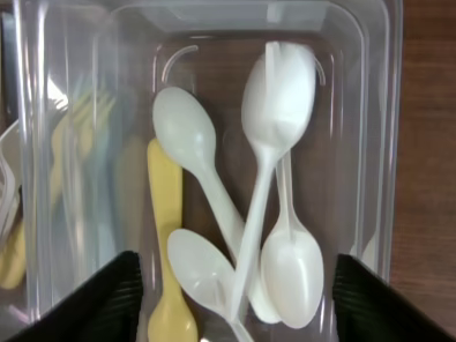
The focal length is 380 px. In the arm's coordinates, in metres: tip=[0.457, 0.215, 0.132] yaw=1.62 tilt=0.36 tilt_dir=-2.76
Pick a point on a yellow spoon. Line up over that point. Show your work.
Yellow spoon: pixel (172, 325)
Spot straight below the gripper: (263, 176)
Offset right in the image: about -0.059 m
Offset up in the image: about -0.104 m
Image right, in the arm's axes = (cos(yaw), sin(yaw)) = (cos(1.62), sin(1.62)) = (-0.049, 0.999)
Image up, in the arm's axes = (-sin(yaw), cos(yaw)) = (-0.999, -0.049)
Move = offset right * image right + offset up * image up = -0.059 * (-0.049, 0.999) + (-0.104) * (-0.999, -0.049) = (0.107, -0.054) m
New position = tip + move = (0.457, 0.215) + (0.107, -0.054) = (0.564, 0.161) m
Length of the move = sqrt(0.107^2 + (-0.054)^2) = 0.120 m
Lined up already (within 0.02 m)? 0.120 >= 0.02, so no
